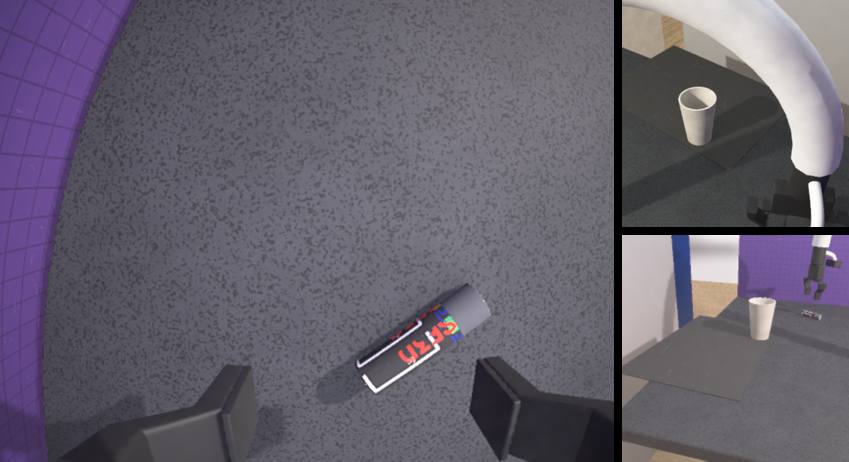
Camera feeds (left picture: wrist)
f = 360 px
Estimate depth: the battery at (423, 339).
approximately 15.7 centimetres

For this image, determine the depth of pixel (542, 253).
approximately 16.9 centimetres

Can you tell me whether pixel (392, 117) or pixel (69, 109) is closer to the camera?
pixel (392, 117)

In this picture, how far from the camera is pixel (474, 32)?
approximately 15.9 centimetres

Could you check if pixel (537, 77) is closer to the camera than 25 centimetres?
yes

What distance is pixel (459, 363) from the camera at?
approximately 17.7 centimetres

